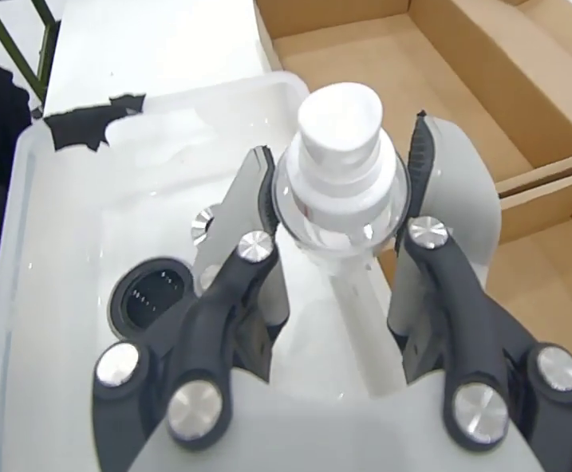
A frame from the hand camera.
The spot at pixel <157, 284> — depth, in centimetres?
Roughly 27 cm from the viewpoint.

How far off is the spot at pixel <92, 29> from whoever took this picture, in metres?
That's 0.48 m.

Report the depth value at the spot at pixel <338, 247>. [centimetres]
It's about 10 cm away.

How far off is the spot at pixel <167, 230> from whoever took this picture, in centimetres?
34 cm, roughly.

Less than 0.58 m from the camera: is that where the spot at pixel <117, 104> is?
Yes

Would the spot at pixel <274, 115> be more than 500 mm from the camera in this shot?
No

